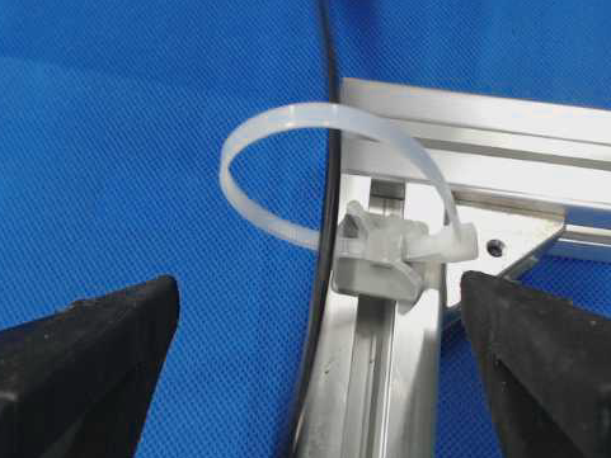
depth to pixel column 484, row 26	25.2 centimetres
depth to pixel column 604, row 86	24.3 centimetres
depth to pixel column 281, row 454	18.7 centimetres
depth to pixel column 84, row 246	21.3 centimetres
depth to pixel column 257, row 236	21.6 centimetres
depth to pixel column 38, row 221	21.6 centimetres
